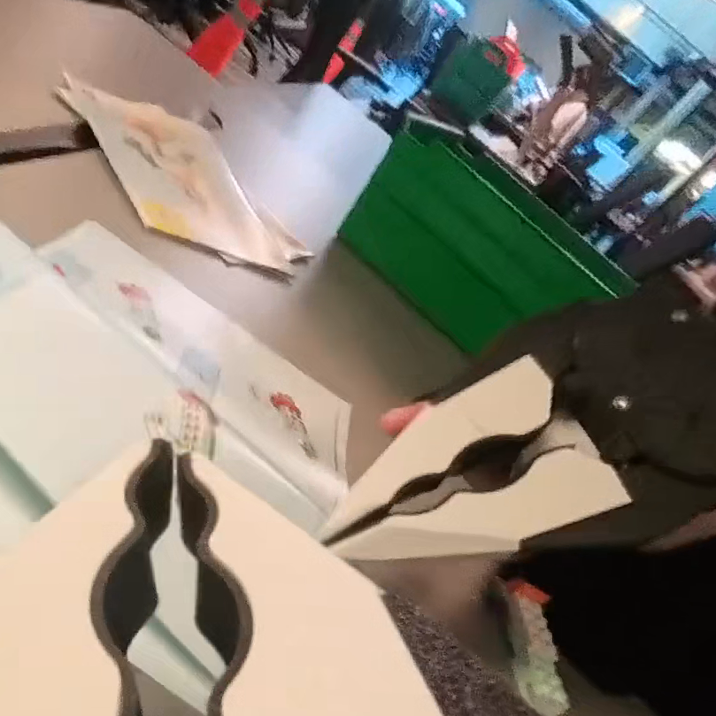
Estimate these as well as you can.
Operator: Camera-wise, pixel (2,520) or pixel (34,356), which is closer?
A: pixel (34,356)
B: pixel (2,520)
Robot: B: pixel (2,520)
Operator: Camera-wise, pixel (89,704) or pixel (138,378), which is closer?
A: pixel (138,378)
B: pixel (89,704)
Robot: B: pixel (89,704)
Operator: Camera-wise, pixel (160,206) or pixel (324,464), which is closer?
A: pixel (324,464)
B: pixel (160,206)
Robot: A: pixel (324,464)
